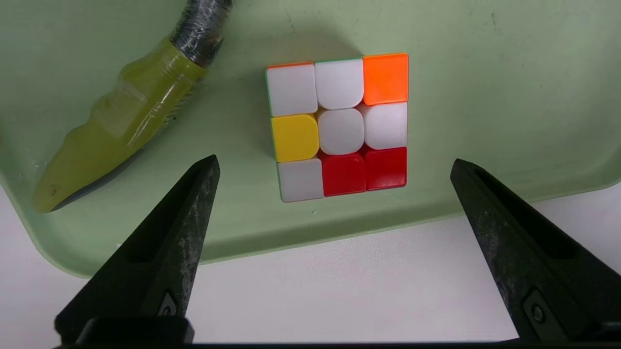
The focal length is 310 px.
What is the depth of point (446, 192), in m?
0.205
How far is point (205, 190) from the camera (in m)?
0.107
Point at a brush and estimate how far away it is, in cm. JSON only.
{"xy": [122, 121], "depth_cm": 13.8}
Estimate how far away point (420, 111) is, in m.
0.185
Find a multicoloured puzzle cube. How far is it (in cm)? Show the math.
Pixel: (339, 126)
Edge pixels: (272, 134), (407, 120)
Span in pixels = sqrt((407 - 272)**2 + (134 - 120)**2) = 136 px
Actual span ~ 5.4 cm
Depth = focal length * actual span / span in pixels = 310 * 5.4 / 136 = 12.3 cm
